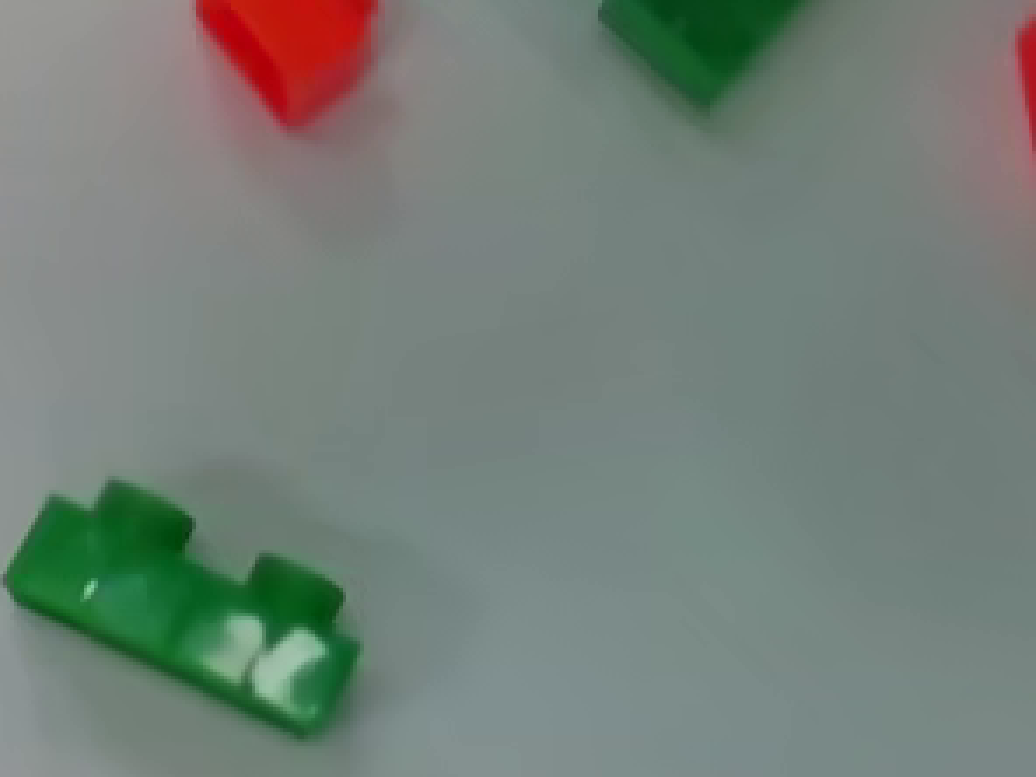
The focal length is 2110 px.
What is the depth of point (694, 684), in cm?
21.5
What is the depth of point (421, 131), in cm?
21.9
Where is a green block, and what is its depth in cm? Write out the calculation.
Pixel: (187, 610)
Opposite edges: (31, 523), (351, 674)
Span in the image = √((351 − 31)² + (674 − 523)²) = 354 px
True span ≈ 3.2 cm
Distance = focal length × true span / span in the image = 2110 × 3.2 / 354 = 19.1 cm
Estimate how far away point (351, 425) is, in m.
0.21
